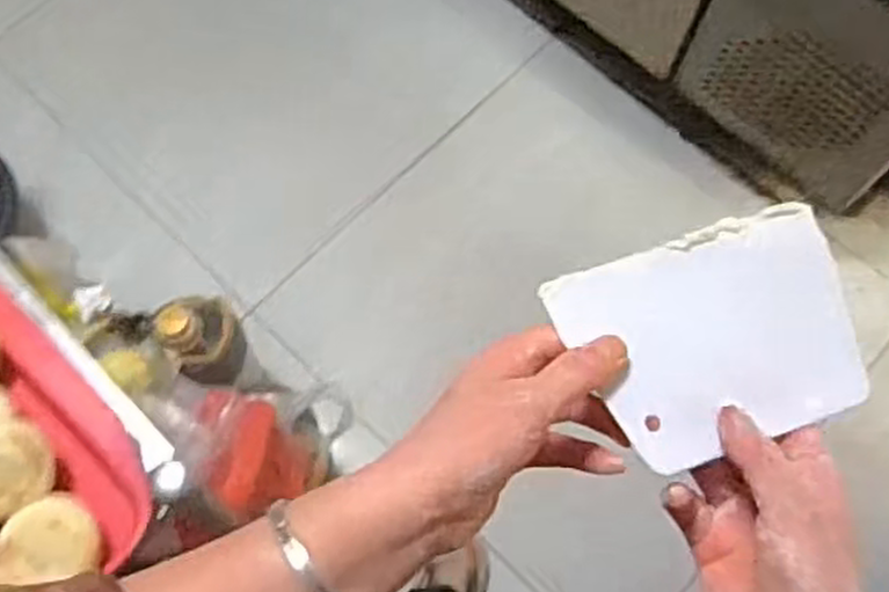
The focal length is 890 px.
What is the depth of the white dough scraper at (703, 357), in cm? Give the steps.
Edge pixels: (560, 341), (829, 244)
True span ≈ 12.8 cm
Span in the image = sqrt((829 - 560)^2 + (341 - 244)^2) = 286 px
Distance from the camera = focal length * true span / span in the image = 890 * 12.8 / 286 = 39.8 cm
